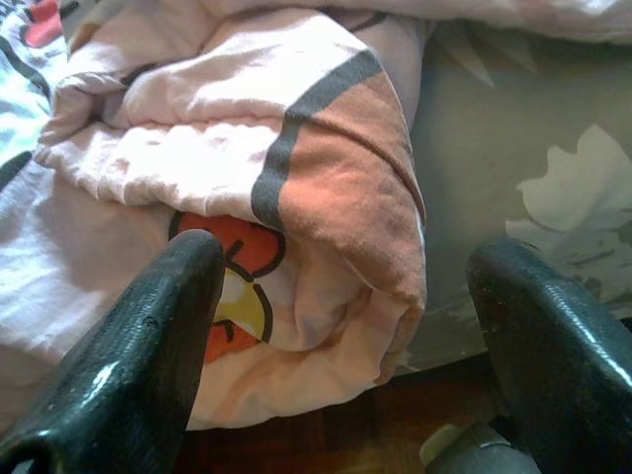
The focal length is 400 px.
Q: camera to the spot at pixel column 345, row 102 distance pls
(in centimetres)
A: Relative to the camera, the spot at pixel column 345, row 102 sits at a depth of 14 centimetres.
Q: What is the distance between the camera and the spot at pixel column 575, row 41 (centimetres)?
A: The spot at pixel column 575, row 41 sits 18 centimetres from the camera.
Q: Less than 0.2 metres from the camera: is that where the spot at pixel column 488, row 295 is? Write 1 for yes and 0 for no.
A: 1
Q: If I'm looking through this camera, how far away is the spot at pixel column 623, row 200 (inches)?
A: From the lens, the spot at pixel column 623, row 200 is about 7 inches away.
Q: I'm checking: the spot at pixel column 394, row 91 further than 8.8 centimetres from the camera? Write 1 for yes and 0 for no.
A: 1
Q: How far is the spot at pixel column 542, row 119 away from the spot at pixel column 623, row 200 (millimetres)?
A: Straight-line distance, the spot at pixel column 542, row 119 to the spot at pixel column 623, row 200: 54 millimetres.
